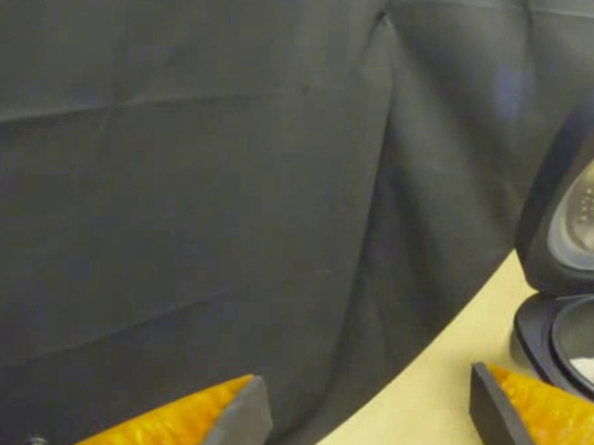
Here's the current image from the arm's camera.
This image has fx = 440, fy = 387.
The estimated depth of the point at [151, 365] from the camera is 72.5 centimeters.
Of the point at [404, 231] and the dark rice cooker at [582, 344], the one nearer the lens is the dark rice cooker at [582, 344].
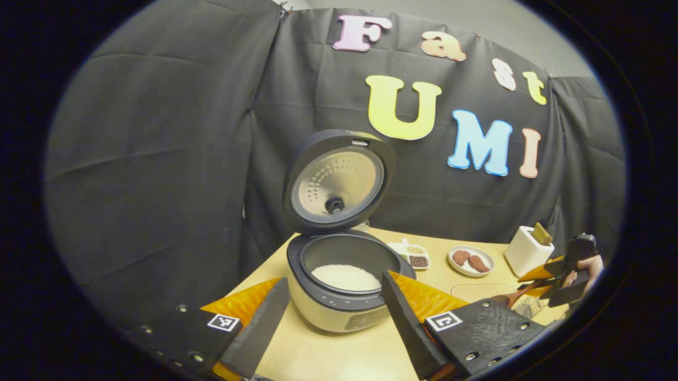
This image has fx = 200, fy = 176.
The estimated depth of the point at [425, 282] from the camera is 50.8 centimeters.
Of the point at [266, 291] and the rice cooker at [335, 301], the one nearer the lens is the point at [266, 291].
